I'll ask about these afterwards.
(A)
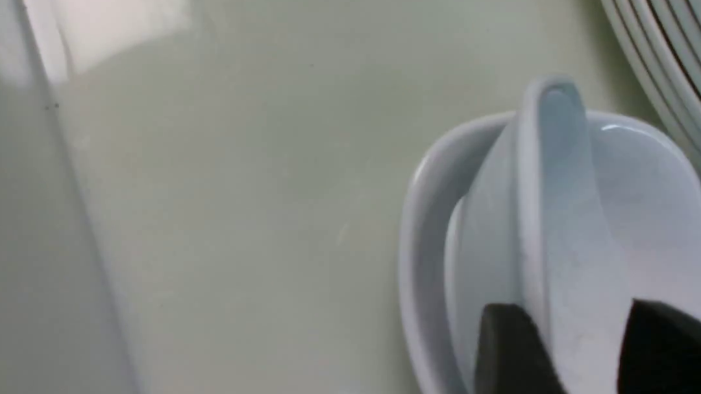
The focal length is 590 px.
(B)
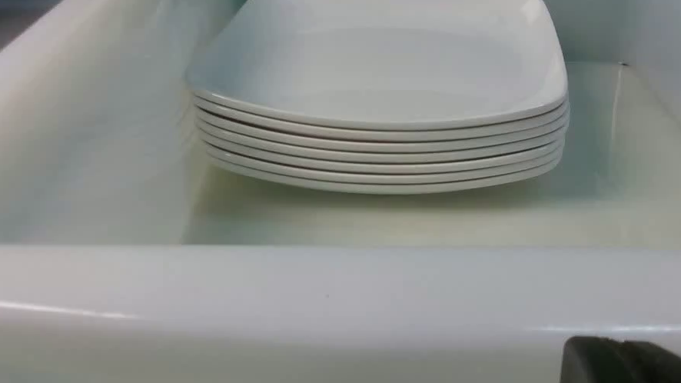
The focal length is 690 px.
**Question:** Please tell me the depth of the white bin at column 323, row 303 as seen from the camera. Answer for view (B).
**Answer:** 144 mm

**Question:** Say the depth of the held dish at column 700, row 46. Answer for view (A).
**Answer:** 192 mm

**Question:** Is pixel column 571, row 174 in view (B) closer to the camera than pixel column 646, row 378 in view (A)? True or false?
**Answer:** false

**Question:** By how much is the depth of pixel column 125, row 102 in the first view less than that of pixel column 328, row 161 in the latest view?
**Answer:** 197 mm

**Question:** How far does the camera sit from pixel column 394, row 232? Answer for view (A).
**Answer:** 211 mm

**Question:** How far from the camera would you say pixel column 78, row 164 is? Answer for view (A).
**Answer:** 188 mm

